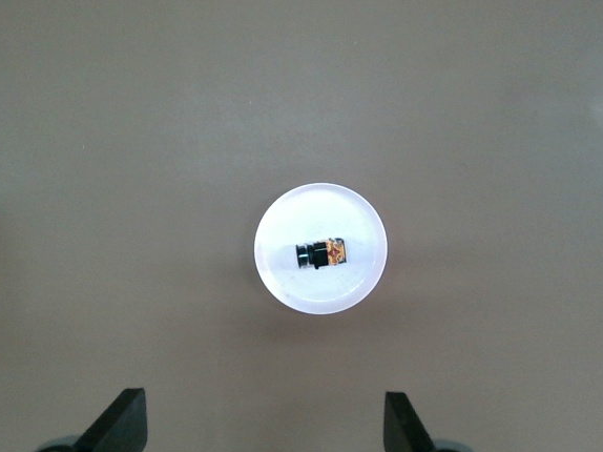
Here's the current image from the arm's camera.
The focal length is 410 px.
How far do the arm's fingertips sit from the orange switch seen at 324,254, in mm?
397 millimeters.
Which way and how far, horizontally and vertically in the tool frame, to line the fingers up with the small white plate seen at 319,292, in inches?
Right: 2.0 inches; down: 1.8 inches.
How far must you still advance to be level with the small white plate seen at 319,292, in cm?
42.5 centimeters.
